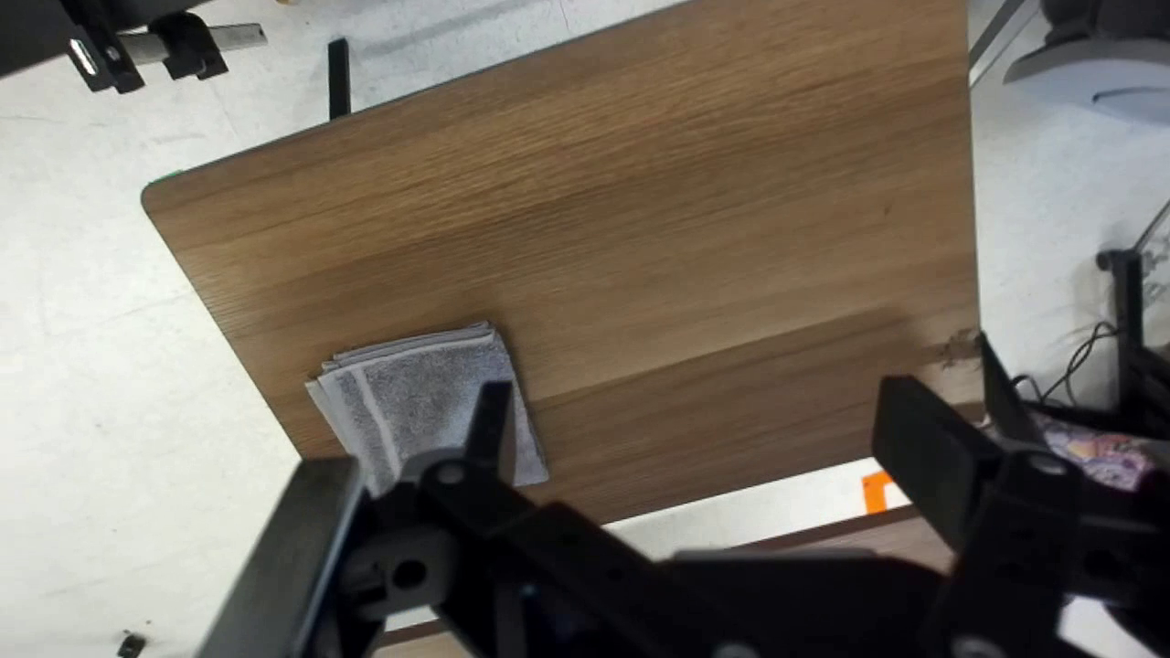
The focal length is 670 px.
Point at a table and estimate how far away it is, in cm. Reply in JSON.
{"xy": [658, 229], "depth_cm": 53.2}
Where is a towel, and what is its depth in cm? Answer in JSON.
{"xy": [430, 393], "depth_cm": 58.4}
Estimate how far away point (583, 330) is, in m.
0.572
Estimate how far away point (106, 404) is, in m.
1.370
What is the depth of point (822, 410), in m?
0.615
